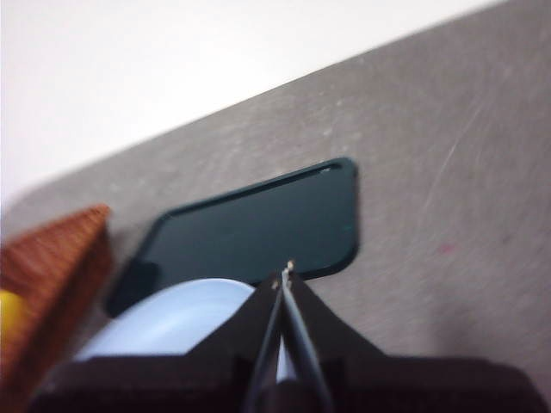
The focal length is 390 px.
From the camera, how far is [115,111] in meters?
0.829

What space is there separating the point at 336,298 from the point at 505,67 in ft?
1.123

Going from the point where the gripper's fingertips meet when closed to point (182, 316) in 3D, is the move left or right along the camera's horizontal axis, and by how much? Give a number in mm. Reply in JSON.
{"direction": "left", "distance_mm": 84}

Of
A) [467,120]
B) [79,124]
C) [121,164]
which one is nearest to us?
[467,120]

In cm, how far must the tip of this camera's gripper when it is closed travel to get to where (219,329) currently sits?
3.7

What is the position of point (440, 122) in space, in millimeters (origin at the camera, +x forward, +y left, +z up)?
(404, -164, 86)

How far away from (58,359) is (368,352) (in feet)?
1.225

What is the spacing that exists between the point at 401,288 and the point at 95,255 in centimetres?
31.7

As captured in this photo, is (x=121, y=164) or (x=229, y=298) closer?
(x=229, y=298)

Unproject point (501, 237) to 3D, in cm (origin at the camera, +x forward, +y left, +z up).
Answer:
(26.0, -14.6, -2.2)

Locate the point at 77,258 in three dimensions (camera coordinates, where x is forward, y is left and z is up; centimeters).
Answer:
(38.1, 19.9, -5.2)

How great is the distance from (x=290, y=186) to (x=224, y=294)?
158 millimetres

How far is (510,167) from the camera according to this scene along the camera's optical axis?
1.011 feet

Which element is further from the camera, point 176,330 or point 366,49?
point 366,49

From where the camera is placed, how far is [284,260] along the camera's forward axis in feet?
1.072

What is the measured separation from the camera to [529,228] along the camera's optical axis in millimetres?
256

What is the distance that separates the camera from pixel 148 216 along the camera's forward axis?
528 mm

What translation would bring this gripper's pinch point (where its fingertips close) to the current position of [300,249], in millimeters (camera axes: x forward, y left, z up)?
(206, -15, -9)

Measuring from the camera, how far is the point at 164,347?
311 millimetres

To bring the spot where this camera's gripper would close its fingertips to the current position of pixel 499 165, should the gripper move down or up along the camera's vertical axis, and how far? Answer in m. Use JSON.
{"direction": "up", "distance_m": 0.062}

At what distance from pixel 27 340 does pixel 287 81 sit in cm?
59.9

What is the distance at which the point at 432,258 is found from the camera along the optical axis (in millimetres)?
271

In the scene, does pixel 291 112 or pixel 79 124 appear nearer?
pixel 291 112

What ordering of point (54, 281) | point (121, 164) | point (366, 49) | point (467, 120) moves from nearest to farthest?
point (54, 281) < point (467, 120) < point (366, 49) < point (121, 164)

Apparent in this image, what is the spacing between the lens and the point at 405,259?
0.924ft

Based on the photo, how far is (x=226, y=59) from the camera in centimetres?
74.1

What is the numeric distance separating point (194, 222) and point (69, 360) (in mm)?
178
